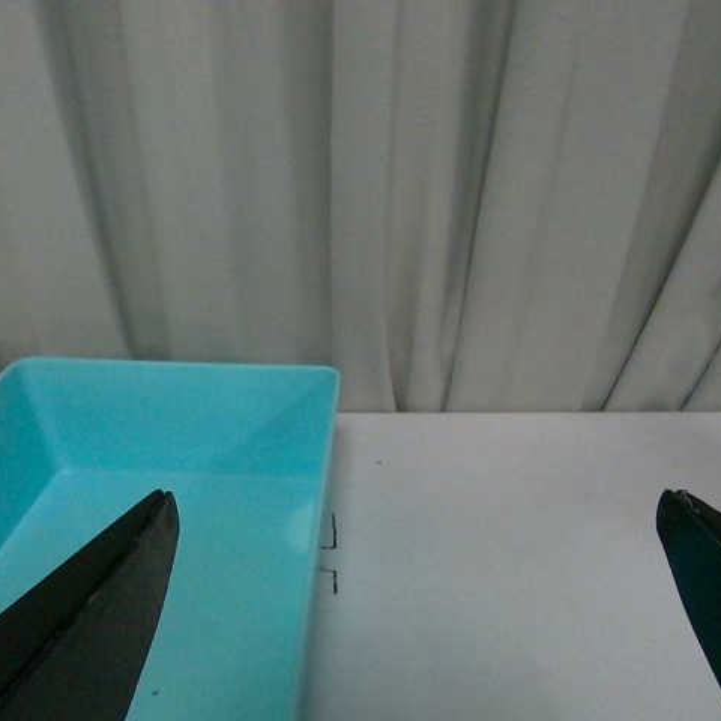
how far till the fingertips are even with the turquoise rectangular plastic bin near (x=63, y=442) Looks like 0.306 meters.
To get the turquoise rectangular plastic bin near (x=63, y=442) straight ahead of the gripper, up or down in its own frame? Move the gripper down.
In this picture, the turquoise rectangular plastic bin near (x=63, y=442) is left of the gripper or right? Hmm, left.
